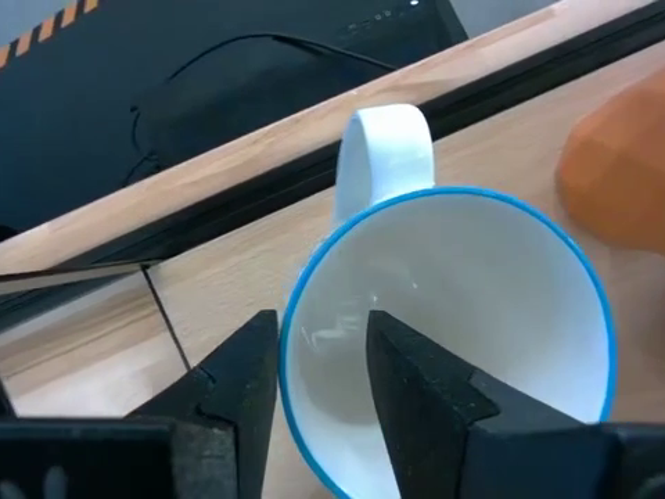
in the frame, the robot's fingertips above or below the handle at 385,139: below
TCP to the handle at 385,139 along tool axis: 3 cm
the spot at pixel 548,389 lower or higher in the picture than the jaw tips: lower
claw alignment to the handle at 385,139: 2 cm to the right, 4 cm up
